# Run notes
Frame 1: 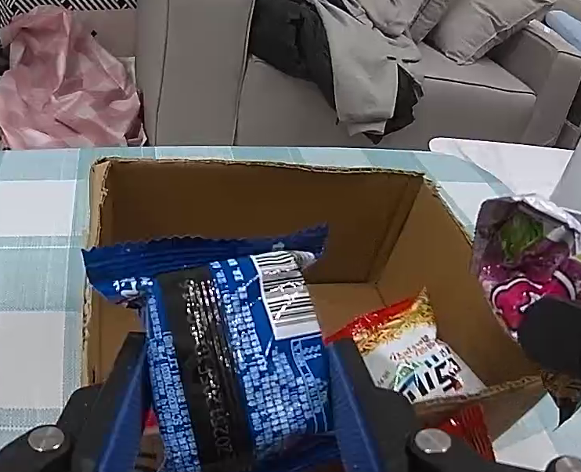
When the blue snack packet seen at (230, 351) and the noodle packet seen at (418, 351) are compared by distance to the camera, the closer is the blue snack packet.
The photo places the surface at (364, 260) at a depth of 41 centimeters.
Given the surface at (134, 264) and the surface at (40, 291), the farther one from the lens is the surface at (40, 291).
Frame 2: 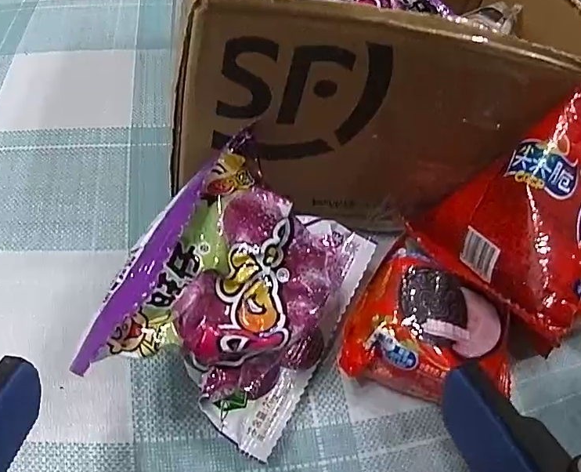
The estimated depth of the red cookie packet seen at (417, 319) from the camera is 19 centimeters.
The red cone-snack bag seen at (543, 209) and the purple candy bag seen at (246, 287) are 13 centimeters apart.
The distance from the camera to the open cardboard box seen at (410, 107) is 19 centimeters.
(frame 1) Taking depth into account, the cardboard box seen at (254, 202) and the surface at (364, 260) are 12 centimeters apart.
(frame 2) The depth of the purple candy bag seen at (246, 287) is 17 centimeters.
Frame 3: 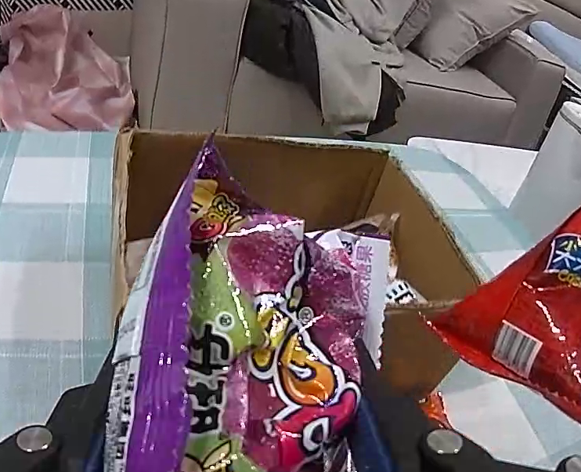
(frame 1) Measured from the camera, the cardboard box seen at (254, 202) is 34 centimeters away.
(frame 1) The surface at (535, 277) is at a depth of 18 centimeters.
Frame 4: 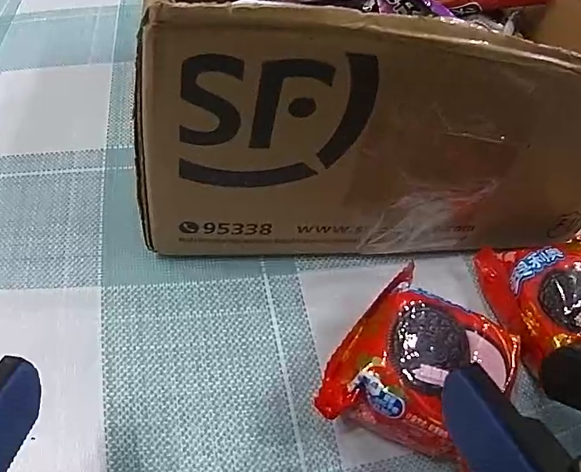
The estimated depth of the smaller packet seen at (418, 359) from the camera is 17 centimeters.
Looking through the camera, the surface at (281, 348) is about 20 centimeters away.
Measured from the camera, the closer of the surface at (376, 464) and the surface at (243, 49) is the surface at (243, 49).
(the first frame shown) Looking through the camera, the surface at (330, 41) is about 122 centimeters away.
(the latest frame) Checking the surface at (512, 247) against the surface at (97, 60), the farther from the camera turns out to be the surface at (97, 60).
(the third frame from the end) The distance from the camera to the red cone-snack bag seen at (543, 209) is 18 centimeters.
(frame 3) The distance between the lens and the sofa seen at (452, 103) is 158 centimeters.
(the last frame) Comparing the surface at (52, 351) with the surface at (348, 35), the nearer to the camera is the surface at (348, 35).
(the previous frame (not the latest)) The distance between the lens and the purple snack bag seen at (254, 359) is 10 centimeters.
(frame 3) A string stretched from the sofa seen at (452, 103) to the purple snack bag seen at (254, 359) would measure 166 centimeters.
